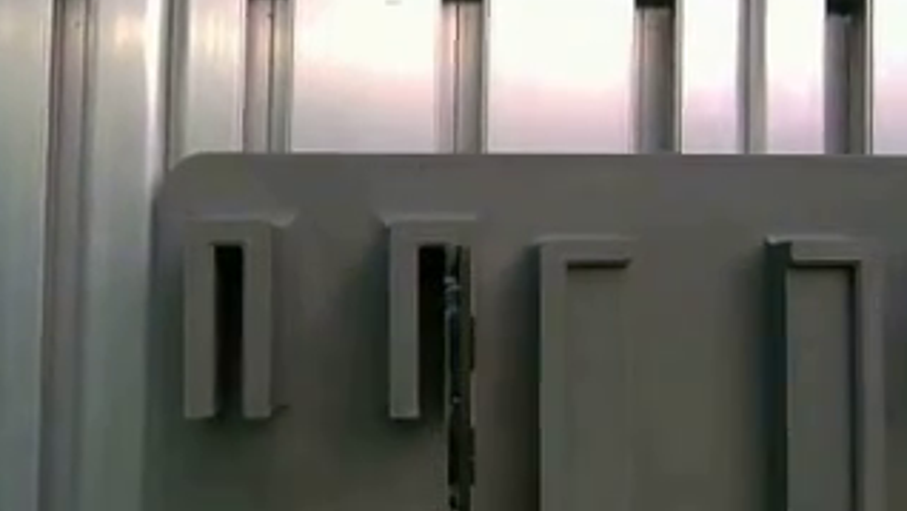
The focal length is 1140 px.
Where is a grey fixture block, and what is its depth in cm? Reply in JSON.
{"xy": [825, 281], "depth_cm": 21.5}
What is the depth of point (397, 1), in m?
0.229
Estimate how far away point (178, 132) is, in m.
0.228
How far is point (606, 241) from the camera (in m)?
0.213
